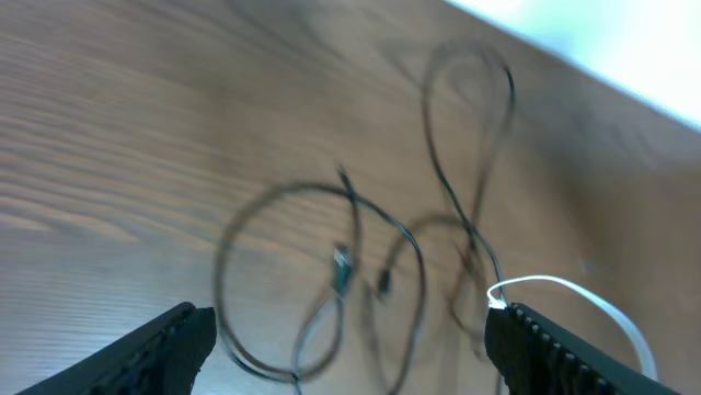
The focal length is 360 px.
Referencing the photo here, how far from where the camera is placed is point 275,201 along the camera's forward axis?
342mm

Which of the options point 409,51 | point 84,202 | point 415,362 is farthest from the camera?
point 409,51

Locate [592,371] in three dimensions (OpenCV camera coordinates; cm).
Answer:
(4.2, 3.1, 6.2)

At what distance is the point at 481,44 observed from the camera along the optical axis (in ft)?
1.55

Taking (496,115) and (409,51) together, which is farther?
(496,115)

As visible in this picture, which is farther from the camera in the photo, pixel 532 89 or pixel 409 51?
pixel 532 89

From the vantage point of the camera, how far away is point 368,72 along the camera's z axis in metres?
0.40

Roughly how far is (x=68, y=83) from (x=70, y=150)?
0.05 m

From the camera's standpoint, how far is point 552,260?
493 mm

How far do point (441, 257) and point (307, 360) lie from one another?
0.614 feet

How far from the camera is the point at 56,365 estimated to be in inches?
10.40

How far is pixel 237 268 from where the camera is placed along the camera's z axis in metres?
0.32

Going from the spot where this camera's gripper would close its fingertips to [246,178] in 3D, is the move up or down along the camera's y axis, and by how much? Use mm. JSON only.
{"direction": "up", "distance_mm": 52}

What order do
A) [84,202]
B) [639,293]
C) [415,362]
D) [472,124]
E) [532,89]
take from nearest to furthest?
[84,202]
[415,362]
[472,124]
[532,89]
[639,293]

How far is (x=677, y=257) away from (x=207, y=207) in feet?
2.54

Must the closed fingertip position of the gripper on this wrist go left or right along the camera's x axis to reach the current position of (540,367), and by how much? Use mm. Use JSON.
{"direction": "right", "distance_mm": 43}

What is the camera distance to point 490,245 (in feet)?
1.47

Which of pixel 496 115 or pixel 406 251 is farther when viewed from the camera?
pixel 496 115

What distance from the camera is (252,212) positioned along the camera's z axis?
0.33m

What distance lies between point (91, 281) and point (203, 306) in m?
0.09

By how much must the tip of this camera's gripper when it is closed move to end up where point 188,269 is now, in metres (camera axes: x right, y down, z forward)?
(-0.141, 0.028, 0.211)

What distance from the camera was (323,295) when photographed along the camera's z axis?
1.161 ft

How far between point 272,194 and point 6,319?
0.21m

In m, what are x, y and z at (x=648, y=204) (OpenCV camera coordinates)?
(0.507, 0.011, 0.604)

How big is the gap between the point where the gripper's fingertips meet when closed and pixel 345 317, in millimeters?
280

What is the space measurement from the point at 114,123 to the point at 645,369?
0.79 meters

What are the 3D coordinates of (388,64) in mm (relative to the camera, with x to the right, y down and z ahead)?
(40, -153, 408)
